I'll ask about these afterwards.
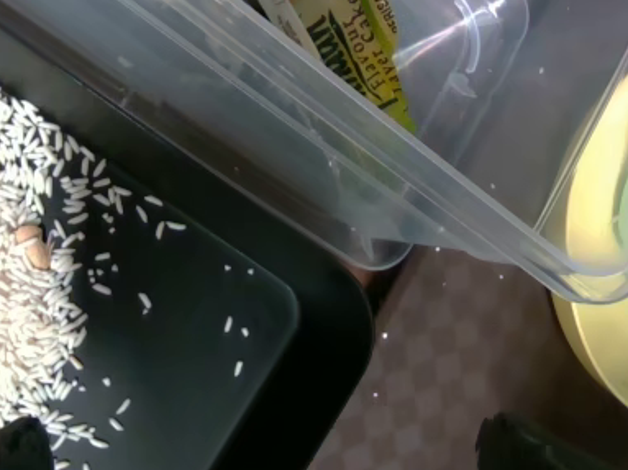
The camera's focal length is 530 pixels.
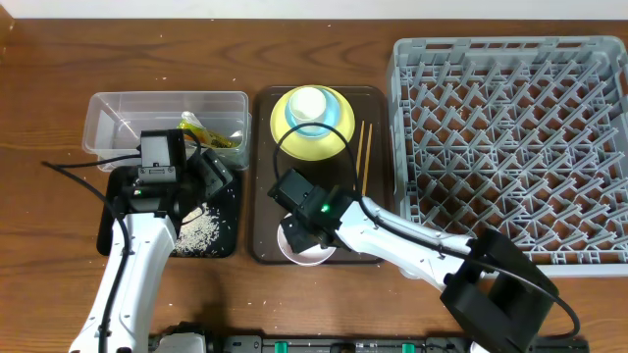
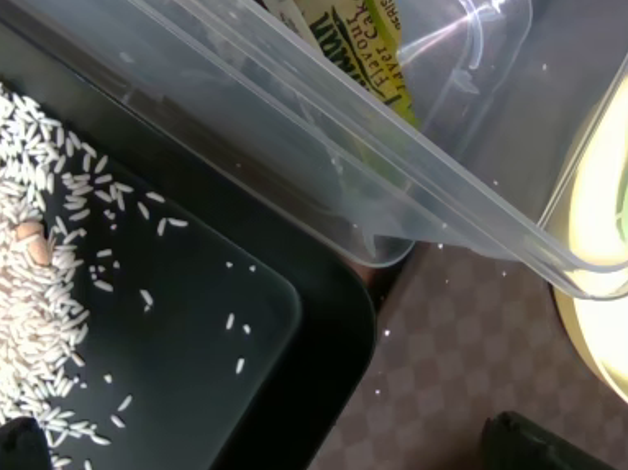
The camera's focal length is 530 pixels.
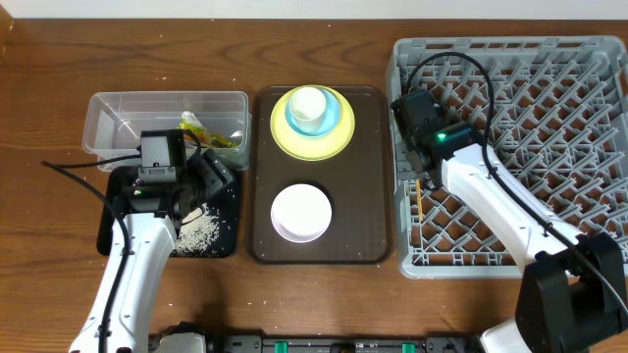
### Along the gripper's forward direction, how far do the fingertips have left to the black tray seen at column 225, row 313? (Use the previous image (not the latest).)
~9.9 centimeters.

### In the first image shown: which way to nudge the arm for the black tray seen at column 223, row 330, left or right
Left.

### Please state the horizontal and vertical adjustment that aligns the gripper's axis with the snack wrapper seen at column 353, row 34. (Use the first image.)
3.2 centimeters right, then 6.0 centimeters up.

